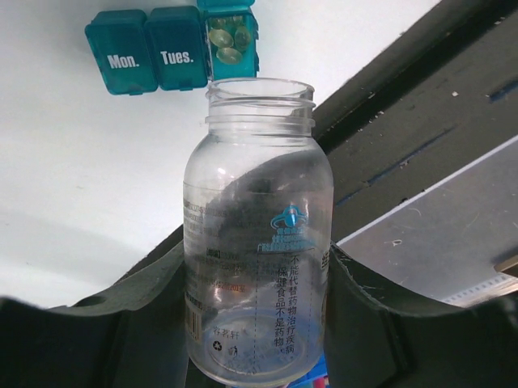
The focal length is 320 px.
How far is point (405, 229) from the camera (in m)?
0.37
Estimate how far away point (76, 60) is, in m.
0.18
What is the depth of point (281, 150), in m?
0.09
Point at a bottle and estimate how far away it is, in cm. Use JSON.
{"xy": [257, 181], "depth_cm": 8.8}
